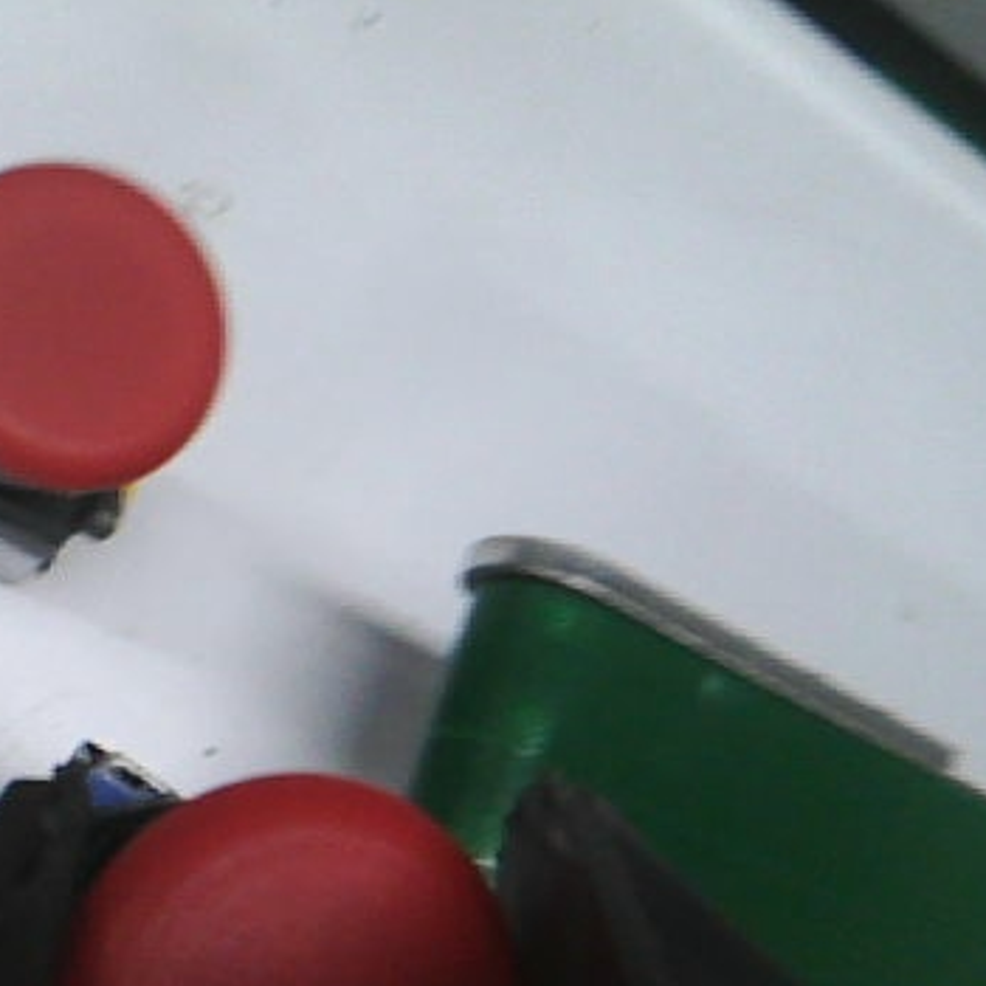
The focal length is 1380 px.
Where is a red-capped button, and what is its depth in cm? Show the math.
Pixel: (60, 322)
Endpoints: (64, 164), (64, 491)
Apparent size = 491 - 164 = 327 px
Physical size ≈ 3.9 cm
Depth = focal length × physical size / apparent size = 1380 × 3.9 / 327 = 16.5 cm
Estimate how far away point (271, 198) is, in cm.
26.2
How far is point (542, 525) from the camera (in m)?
0.277
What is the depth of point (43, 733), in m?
0.230
